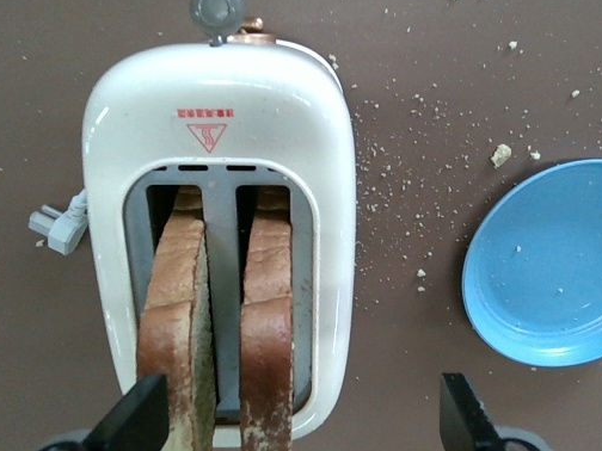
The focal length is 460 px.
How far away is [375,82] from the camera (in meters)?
0.350

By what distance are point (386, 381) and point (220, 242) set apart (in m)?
0.296

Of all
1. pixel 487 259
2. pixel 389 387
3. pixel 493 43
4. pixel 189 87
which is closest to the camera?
pixel 189 87

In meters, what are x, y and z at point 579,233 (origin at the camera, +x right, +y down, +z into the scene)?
(0.244, 0.007, 0.387)

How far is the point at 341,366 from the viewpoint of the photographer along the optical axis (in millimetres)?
259

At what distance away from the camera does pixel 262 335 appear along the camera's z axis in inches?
6.63

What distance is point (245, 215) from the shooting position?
233 millimetres

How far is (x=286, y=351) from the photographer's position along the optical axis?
0.168 metres

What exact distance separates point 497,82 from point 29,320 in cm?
44.8

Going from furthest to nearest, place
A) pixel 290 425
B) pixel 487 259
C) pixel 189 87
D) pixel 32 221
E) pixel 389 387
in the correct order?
pixel 389 387, pixel 487 259, pixel 32 221, pixel 189 87, pixel 290 425

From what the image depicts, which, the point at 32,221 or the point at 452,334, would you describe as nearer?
the point at 32,221

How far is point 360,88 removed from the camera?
13.85 inches

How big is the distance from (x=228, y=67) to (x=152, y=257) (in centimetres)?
9.8

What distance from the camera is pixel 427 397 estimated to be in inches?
18.19

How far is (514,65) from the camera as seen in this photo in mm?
342

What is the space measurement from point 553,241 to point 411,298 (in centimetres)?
13.5

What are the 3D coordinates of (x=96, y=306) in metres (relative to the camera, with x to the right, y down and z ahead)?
(-0.180, 0.071, 0.423)

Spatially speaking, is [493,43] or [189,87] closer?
[189,87]

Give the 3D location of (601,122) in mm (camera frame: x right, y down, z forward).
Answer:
(246, -84, 357)

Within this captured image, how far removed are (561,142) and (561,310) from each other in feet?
0.525

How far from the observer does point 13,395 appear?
46.2cm

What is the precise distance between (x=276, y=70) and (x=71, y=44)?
0.222m
